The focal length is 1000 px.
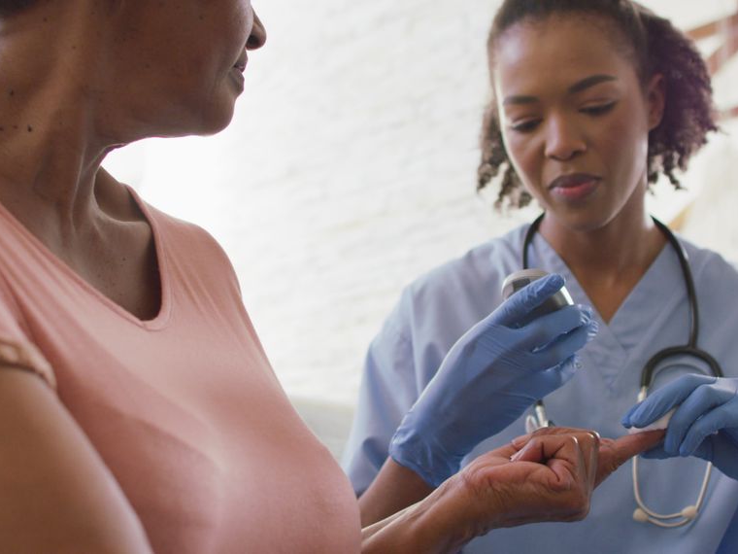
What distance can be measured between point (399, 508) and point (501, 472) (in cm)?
28

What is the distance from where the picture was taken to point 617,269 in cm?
126

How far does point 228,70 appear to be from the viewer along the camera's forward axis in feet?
2.32

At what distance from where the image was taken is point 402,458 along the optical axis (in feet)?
3.48

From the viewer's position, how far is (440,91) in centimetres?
246

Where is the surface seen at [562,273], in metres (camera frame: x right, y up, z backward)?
(0.24, 0.00, -1.25)

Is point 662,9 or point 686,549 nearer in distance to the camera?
point 686,549

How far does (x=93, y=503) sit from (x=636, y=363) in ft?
2.69

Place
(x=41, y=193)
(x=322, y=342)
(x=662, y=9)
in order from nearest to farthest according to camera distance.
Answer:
(x=41, y=193) → (x=322, y=342) → (x=662, y=9)

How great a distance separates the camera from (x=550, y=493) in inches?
30.9

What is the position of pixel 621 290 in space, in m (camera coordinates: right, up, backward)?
(0.32, -0.02, -1.24)

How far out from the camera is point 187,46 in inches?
26.3

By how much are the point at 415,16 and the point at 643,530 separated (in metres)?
1.74

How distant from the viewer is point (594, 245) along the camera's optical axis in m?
1.25

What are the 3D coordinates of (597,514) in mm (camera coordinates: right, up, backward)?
(250, -260, -1078)

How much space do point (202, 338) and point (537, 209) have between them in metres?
1.58

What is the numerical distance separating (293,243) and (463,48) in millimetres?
700

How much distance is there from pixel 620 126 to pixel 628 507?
44 cm

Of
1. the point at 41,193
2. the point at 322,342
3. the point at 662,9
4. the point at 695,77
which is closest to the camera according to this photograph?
the point at 41,193

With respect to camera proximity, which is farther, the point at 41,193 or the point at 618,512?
the point at 618,512

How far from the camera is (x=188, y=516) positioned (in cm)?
59

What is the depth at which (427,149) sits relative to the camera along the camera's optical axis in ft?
8.11

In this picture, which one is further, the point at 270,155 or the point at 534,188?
the point at 270,155
